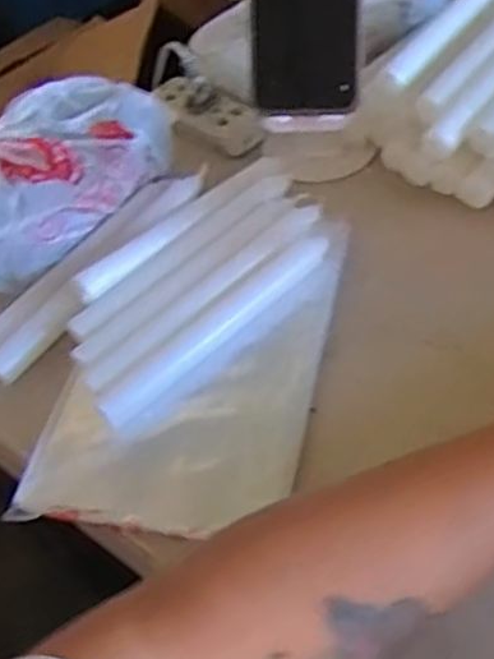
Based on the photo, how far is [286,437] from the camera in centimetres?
45.7

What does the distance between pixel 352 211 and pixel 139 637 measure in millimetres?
370

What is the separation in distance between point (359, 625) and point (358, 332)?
0.234 meters

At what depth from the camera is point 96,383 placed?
0.479 metres

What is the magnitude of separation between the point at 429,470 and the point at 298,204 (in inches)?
11.38

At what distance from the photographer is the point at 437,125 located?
52.6 centimetres

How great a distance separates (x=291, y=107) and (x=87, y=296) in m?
0.204

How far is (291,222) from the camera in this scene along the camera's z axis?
559 millimetres

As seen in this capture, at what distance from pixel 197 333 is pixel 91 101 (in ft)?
0.693

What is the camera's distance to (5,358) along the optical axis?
0.523 m

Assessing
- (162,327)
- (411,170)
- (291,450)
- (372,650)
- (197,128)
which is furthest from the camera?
(197,128)

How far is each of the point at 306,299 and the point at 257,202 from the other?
0.317 ft

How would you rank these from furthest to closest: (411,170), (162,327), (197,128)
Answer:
(197,128), (411,170), (162,327)

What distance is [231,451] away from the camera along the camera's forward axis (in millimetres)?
454

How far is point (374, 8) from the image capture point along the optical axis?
2.277 ft

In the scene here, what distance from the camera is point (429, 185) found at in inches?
22.34

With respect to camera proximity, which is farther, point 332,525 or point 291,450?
point 291,450

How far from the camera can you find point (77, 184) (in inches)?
22.56

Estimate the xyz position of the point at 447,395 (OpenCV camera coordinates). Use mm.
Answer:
(124, 41, 471)

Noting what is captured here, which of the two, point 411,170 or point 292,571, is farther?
point 411,170

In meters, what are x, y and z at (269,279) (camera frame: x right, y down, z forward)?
(0.017, -0.033, 0.525)

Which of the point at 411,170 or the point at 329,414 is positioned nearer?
the point at 329,414

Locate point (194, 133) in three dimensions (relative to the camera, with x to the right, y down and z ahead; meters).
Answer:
(-0.042, -0.161, 0.659)
